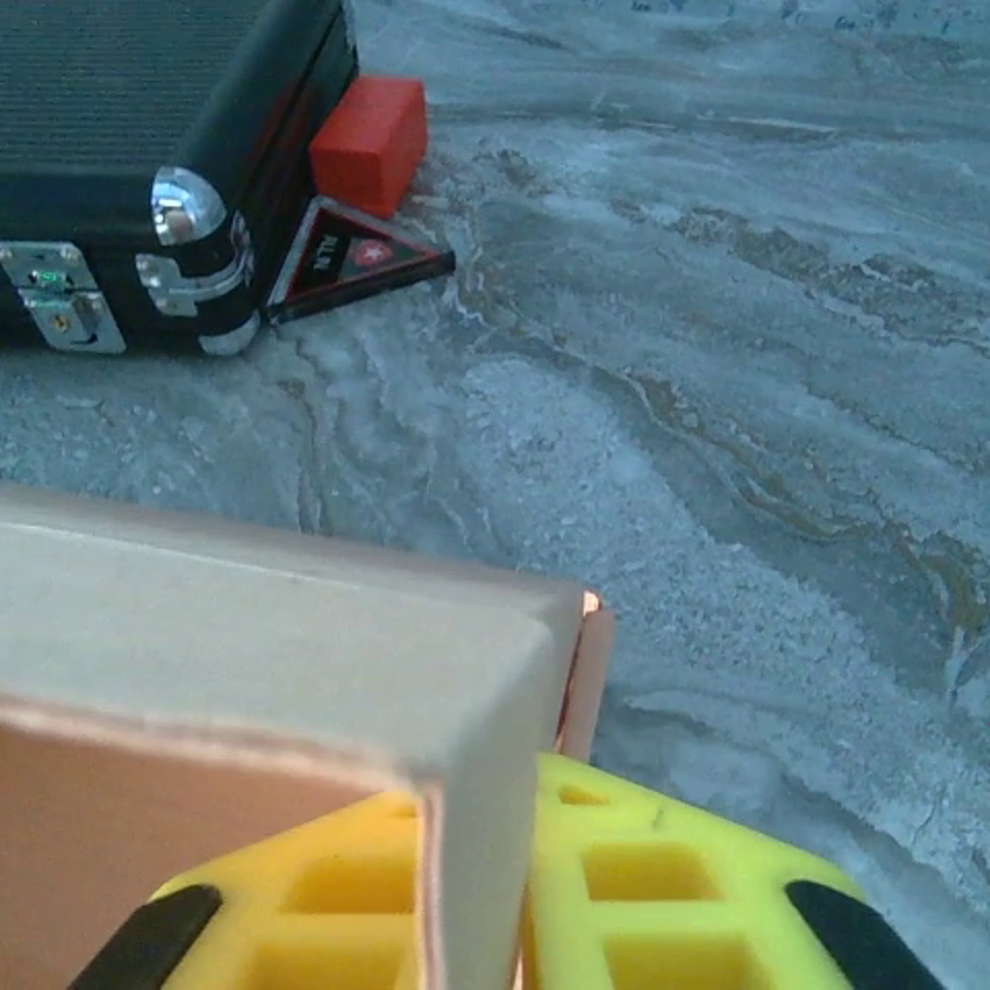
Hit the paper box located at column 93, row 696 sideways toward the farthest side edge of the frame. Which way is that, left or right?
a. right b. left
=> a. right
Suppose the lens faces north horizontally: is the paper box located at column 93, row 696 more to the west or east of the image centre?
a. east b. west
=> b. west
